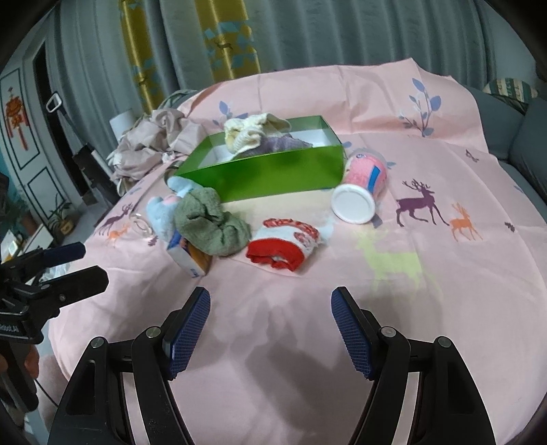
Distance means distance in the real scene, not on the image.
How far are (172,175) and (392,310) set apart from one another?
43.3 cm

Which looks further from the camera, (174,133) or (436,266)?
(174,133)

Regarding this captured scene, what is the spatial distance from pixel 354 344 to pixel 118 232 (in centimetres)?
44.3

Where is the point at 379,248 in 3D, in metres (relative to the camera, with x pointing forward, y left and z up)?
(0.213, -0.120, -0.016)

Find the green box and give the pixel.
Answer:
(273, 171)

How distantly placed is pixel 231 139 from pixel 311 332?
32.2 cm

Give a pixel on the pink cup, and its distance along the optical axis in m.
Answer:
(360, 190), 0.218 m

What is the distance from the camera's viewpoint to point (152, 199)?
276 mm

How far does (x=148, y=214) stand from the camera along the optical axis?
283 mm

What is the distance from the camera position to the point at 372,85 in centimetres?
43.5

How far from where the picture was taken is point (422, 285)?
16.6 centimetres

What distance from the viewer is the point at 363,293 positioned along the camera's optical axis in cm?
17.9

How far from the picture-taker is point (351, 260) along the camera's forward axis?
8.32 inches

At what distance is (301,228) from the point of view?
20.8 centimetres

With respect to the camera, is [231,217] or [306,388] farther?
[231,217]

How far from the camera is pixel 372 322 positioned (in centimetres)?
8.0

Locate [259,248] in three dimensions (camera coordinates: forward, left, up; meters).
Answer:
(0.212, 0.011, -0.014)

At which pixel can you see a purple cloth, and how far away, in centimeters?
[280,144], 28.2 centimeters

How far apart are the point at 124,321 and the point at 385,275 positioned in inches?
11.86

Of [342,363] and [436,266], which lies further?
[436,266]
